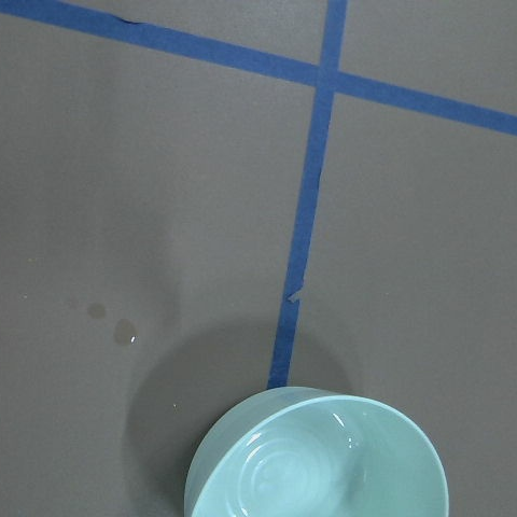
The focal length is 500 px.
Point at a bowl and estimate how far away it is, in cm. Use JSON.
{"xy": [294, 451], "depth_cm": 24.2}
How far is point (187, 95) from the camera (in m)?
0.218
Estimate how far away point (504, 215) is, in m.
0.262
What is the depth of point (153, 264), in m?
0.222
